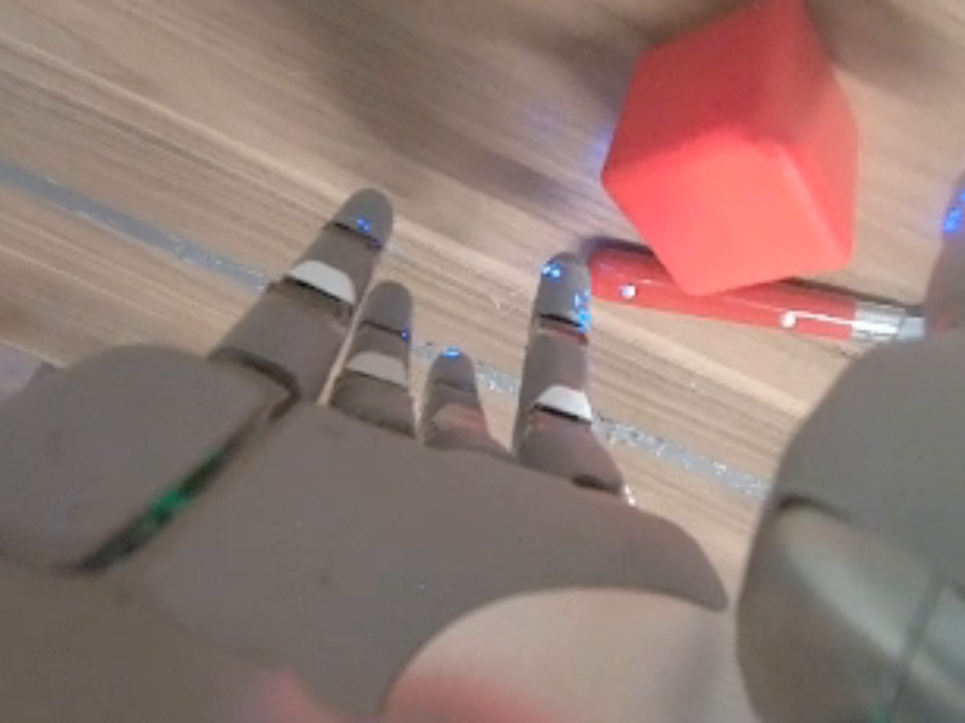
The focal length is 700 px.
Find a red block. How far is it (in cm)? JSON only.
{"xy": [727, 177], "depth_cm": 13.4}
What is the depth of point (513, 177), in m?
0.22
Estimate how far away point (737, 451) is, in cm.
32.0
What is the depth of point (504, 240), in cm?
24.3
